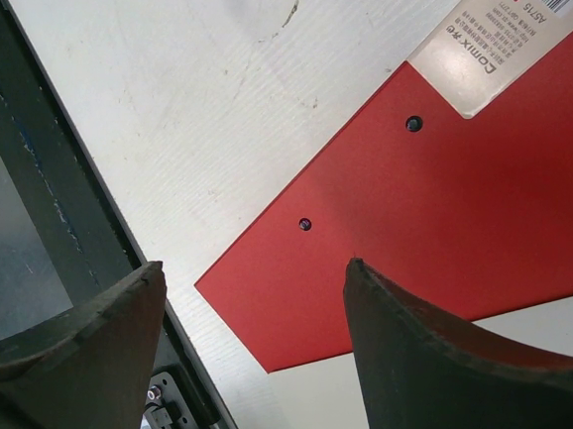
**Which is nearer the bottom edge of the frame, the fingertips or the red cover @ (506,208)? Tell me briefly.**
The fingertips are nearer the bottom of the frame than the red cover @ (506,208).

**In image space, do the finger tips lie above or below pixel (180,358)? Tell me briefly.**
The finger tips appear above pixel (180,358) in the 2D image.

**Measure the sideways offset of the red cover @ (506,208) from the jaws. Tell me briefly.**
118 mm to the right or so.

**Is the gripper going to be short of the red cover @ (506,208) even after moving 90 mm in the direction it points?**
No.

